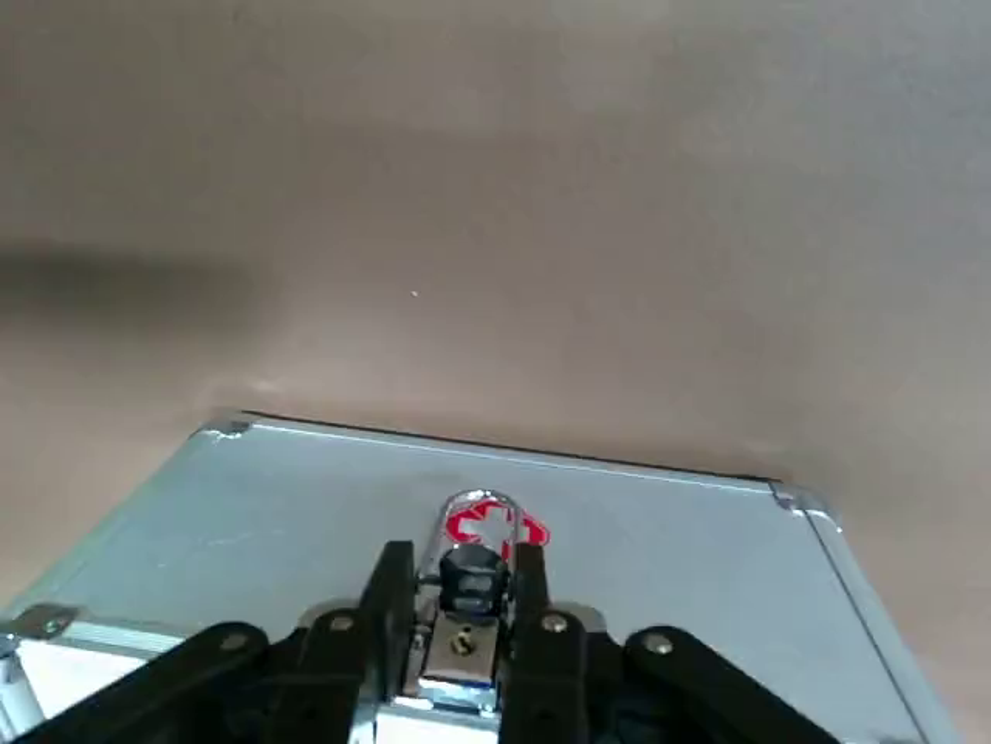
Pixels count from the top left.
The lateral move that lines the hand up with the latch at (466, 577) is 1 mm to the right.
